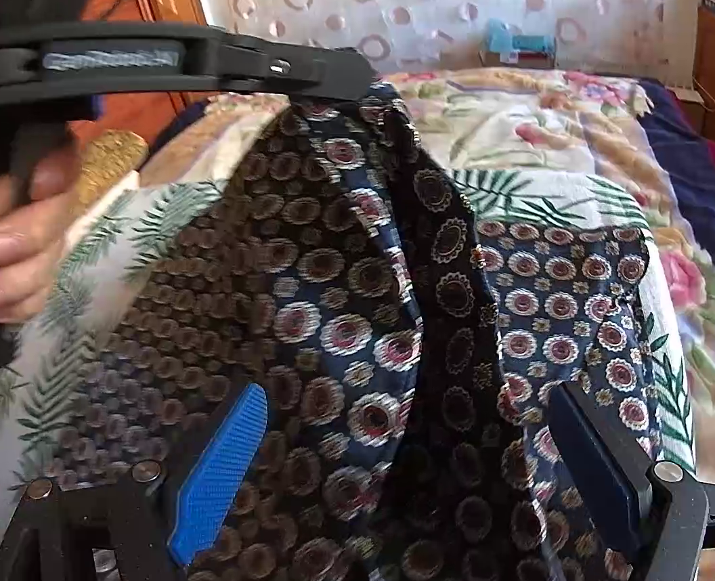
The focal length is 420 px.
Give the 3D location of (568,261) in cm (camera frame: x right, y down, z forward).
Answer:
(10.6, -1.5, 19.4)

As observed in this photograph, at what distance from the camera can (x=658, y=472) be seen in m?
0.062

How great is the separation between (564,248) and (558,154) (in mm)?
665

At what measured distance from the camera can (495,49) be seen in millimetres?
1462

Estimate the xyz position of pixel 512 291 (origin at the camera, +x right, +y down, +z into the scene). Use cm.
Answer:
(7.3, 0.1, 19.0)

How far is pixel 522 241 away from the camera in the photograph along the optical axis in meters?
0.210

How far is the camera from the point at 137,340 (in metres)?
0.235

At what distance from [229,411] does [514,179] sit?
0.262 metres

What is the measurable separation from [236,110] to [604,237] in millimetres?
1214

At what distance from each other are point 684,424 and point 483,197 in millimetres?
197

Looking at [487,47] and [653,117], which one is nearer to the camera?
[653,117]

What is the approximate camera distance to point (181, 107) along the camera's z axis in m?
1.193

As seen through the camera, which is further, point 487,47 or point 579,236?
point 487,47

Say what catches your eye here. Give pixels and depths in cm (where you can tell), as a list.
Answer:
- navy garment [343,288]
- leaf-print sheet [93,248]: 36.6 cm

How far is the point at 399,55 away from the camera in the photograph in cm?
171.7

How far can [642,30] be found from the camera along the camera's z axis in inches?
47.86

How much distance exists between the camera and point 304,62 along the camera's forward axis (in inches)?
4.84

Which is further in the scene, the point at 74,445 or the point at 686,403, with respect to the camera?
the point at 74,445
